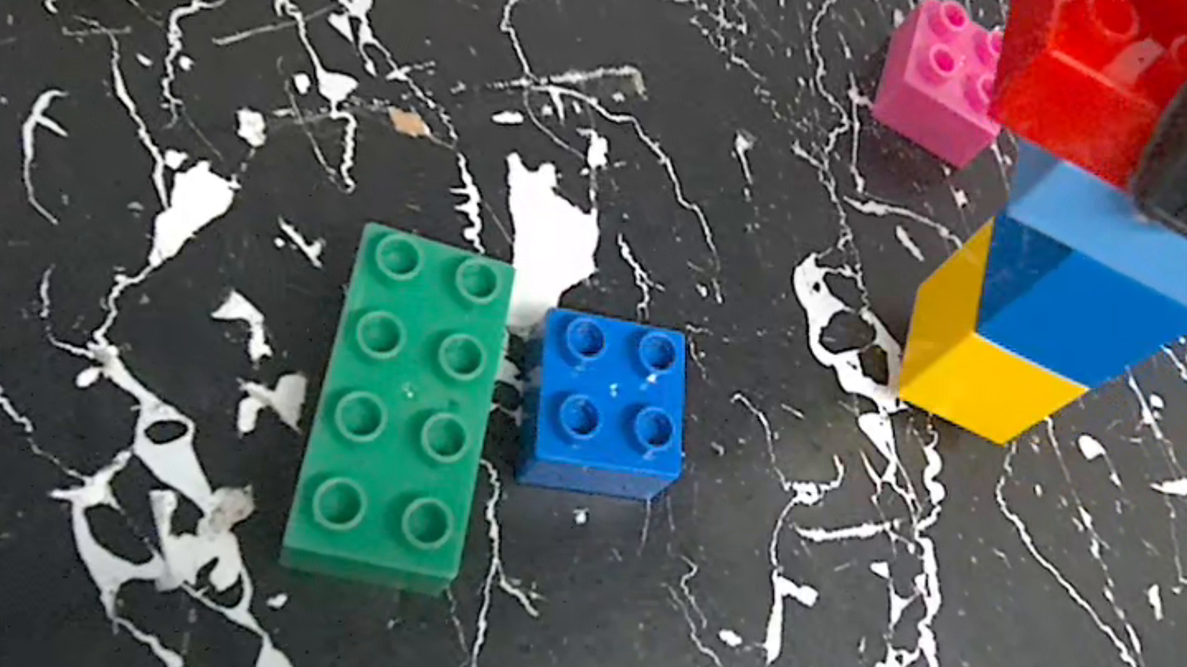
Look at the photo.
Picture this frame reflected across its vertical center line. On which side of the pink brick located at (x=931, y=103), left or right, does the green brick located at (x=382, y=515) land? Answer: Right
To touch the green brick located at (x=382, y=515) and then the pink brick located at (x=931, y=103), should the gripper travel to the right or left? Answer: Right
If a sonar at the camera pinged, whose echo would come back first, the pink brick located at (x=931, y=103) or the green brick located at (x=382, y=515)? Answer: The green brick
